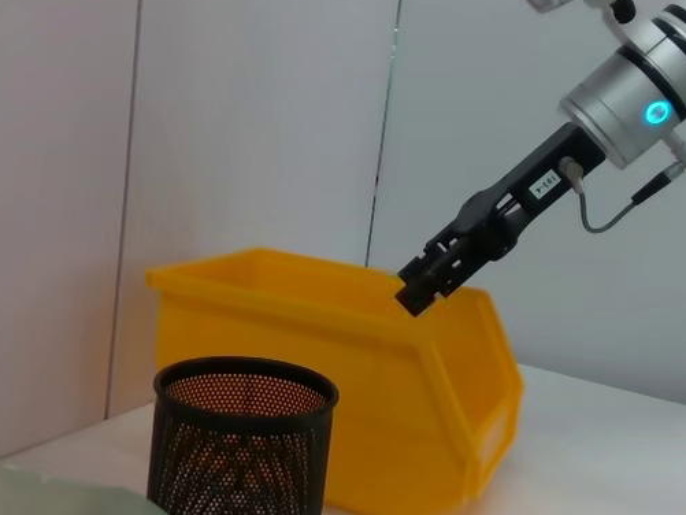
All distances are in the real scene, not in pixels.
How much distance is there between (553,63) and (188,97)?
41.2cm

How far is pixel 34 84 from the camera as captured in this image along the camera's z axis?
0.474 m

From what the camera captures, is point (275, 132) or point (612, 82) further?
point (275, 132)

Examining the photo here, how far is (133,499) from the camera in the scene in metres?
0.356

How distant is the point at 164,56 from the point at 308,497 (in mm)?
330

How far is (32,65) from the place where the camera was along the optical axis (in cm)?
46.9

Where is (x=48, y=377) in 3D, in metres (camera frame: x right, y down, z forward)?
(-0.183, 0.074, 0.527)

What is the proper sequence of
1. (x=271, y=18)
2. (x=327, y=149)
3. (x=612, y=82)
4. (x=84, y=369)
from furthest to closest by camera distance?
(x=327, y=149), (x=271, y=18), (x=84, y=369), (x=612, y=82)

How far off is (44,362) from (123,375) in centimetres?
7.8

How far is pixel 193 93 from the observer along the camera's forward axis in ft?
1.970

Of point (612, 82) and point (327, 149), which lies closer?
point (612, 82)

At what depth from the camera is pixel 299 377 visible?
1.338ft

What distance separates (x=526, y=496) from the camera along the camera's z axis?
53.8 centimetres

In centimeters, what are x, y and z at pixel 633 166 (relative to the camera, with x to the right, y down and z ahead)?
(28.3, -8.9, 81.3)

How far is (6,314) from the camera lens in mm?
488

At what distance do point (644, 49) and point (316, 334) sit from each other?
9.52 inches

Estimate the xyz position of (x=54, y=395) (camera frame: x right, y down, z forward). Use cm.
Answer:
(-18.2, 8.7, 53.4)

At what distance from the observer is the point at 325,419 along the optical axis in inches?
14.11

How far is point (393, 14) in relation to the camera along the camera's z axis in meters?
0.897

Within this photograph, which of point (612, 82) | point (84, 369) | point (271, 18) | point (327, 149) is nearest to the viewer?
point (612, 82)

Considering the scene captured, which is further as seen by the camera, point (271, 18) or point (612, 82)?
point (271, 18)

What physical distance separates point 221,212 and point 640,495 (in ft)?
1.197

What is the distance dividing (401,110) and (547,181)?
44.4 cm
